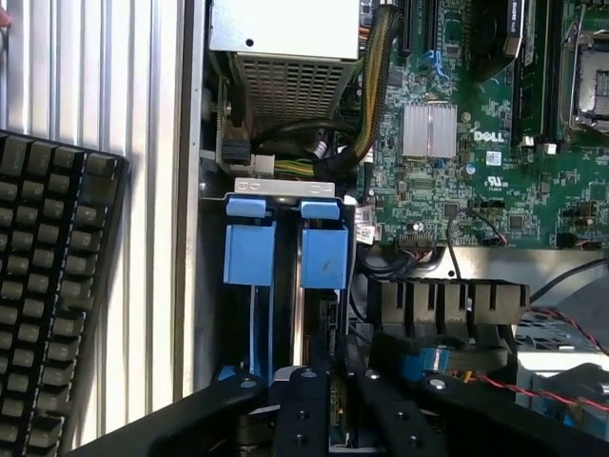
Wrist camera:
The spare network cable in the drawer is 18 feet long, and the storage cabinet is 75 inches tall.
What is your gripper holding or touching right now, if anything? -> I can't see anything clearly held in my gripper, though its dark fingers reach over the open computer.
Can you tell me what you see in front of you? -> I see an open computer case with a green Dell circuit board, a metal power supply box and blue plastic brackets, next to a black keyboard on a ribbed metallic surface.
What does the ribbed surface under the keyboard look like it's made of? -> Silvery metal, probably aluminium
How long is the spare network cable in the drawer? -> The spare network cable is 18 feet long.
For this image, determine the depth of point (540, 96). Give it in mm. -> approximately 287mm
